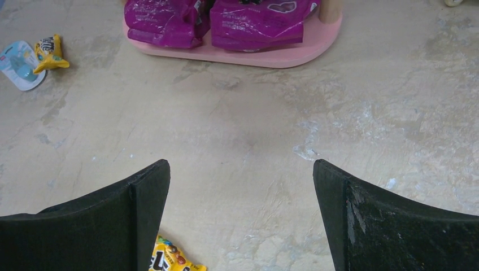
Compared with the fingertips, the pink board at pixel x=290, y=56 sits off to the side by 6.9 centimetres to the right.
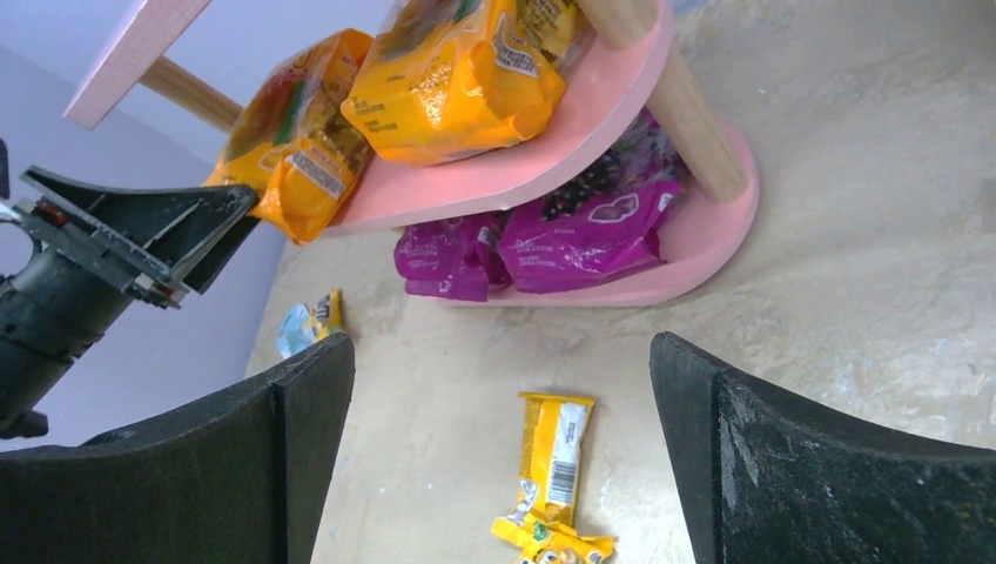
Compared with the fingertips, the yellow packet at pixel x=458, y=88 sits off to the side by 2.0 centimetres to the left.
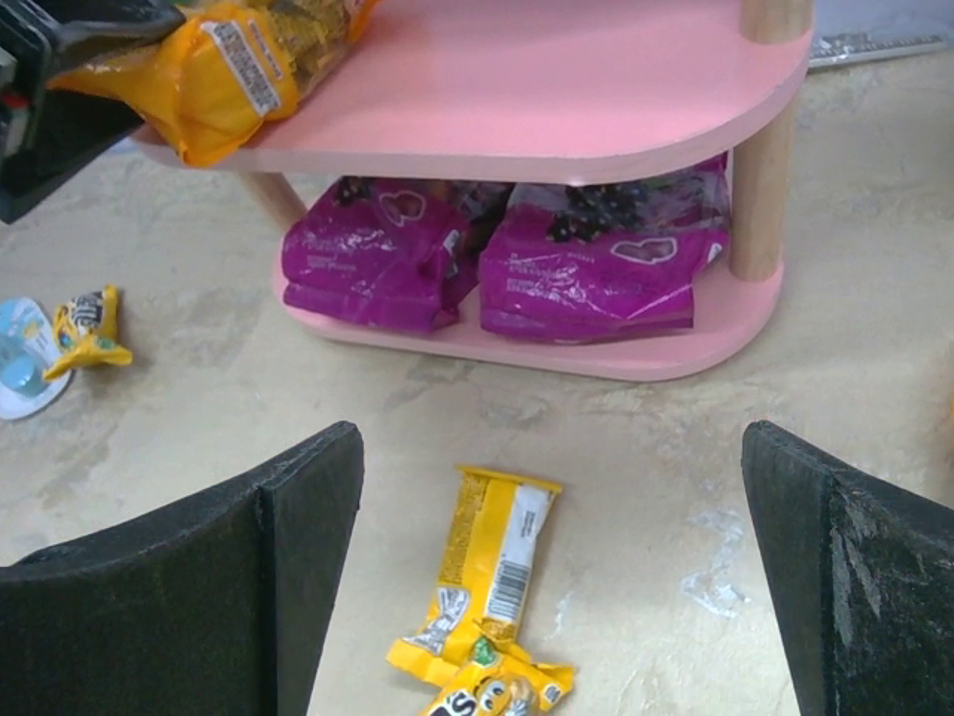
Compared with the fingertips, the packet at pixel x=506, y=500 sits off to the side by 2.9 centimetres to the left.
